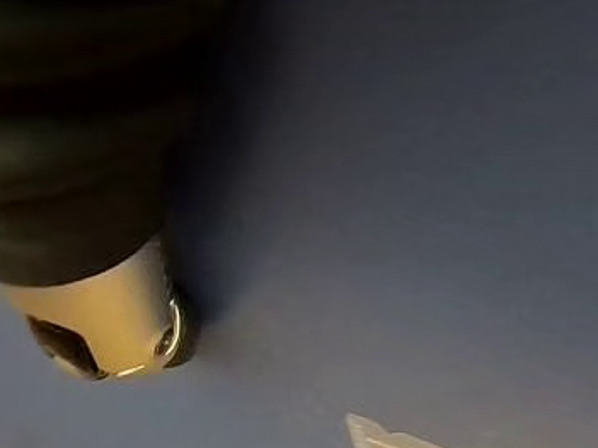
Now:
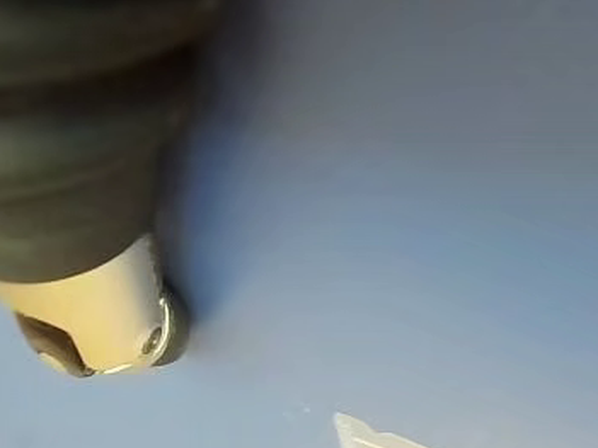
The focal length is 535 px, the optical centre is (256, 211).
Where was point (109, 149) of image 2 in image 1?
on the gripper
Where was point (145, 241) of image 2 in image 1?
on the gripper
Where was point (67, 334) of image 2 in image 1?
on the gripper
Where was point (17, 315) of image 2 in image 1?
on the gripper
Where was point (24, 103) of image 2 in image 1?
on the gripper
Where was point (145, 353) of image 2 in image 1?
on the gripper
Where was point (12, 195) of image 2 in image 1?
on the gripper
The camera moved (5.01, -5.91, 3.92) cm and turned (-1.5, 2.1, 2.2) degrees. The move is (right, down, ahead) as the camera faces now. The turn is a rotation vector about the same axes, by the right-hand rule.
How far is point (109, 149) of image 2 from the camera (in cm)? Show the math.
Match in image 1: it moves with the camera, so can't triangulate
Estimated depth ≈ 7.3 cm
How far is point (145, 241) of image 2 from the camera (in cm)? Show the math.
Match in image 1: it moves with the camera, so can't triangulate
Estimated depth ≈ 9.1 cm
